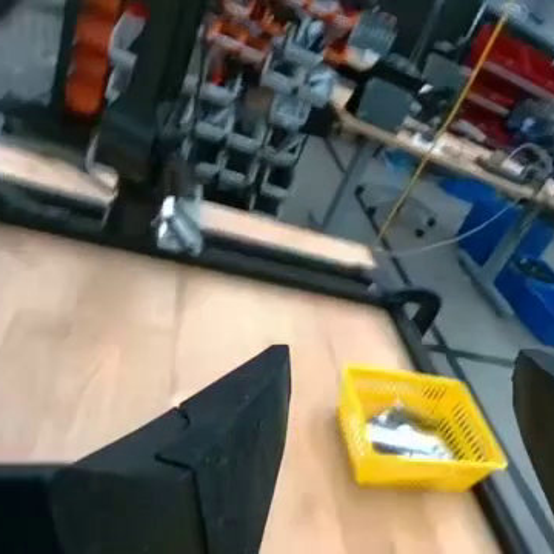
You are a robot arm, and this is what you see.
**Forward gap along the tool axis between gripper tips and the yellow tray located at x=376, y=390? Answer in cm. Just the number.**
34.7

